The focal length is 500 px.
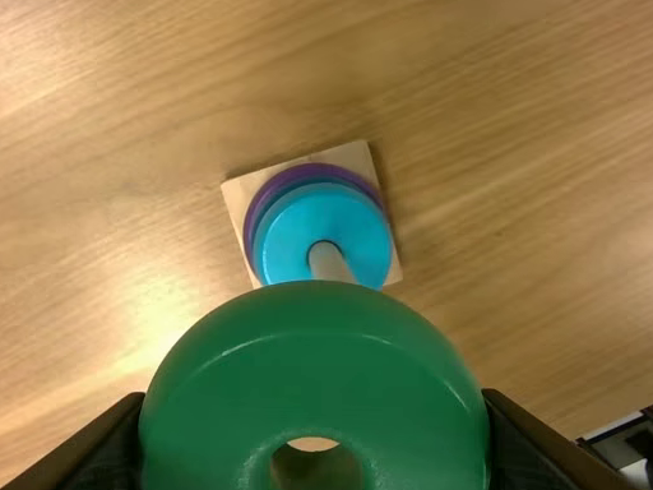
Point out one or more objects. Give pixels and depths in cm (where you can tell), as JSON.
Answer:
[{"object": "dark green ring", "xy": [276, 383]}, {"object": "peg", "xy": [330, 264], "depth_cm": 19.6}]

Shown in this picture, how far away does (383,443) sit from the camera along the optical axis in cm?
7.3

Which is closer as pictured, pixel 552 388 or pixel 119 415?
pixel 119 415

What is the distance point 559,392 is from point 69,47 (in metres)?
0.37

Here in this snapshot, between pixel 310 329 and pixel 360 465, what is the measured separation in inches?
1.11

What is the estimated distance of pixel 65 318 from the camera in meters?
0.29

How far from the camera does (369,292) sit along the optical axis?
8.0cm

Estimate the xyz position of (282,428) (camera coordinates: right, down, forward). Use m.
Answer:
(-0.006, 0.026, 0.072)

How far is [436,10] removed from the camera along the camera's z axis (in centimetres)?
28.3

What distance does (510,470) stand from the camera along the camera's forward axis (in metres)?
0.08

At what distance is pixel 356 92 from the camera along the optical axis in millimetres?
286

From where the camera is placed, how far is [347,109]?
28.8 cm

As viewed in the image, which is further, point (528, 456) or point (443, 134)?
point (443, 134)

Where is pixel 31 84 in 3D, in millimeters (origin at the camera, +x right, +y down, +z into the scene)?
(-163, -89, 266)

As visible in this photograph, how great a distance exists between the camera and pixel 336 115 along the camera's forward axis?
0.944ft

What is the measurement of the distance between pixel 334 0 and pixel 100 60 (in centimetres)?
13.4

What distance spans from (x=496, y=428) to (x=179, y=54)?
0.26 m

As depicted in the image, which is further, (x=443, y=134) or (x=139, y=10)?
(x=443, y=134)
